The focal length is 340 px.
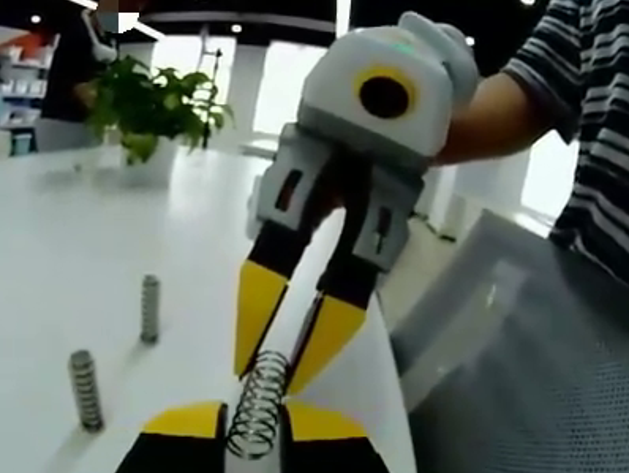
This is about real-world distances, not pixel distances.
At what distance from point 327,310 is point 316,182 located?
65 millimetres

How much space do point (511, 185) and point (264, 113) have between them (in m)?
3.480

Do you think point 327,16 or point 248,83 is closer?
point 327,16

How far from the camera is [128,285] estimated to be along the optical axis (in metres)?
0.309

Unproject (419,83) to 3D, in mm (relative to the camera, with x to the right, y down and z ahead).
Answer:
(49, -67, 133)

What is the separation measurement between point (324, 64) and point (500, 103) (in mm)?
252

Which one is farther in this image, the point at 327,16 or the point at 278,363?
the point at 327,16

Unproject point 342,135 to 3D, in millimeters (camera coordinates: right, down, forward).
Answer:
(16, -53, 172)

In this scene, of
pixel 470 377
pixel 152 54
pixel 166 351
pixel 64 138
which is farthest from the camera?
pixel 152 54

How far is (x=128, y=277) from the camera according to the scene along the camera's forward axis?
1.063 ft

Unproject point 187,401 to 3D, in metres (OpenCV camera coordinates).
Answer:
(-0.082, 0.111, 0.194)

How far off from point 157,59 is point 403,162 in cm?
566.9

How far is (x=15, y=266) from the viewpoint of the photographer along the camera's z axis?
26.3cm

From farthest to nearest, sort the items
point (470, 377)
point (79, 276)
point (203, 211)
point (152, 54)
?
point (152, 54), point (203, 211), point (79, 276), point (470, 377)

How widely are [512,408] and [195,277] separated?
350mm

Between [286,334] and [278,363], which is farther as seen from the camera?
[286,334]

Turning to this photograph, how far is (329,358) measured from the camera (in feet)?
0.446

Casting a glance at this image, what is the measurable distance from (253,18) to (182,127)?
14.438ft

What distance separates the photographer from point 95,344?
0.696 feet

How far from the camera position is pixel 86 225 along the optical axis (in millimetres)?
428

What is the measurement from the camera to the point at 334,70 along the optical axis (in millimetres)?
140

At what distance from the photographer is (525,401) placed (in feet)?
0.651

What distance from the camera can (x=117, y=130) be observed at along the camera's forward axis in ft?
2.192
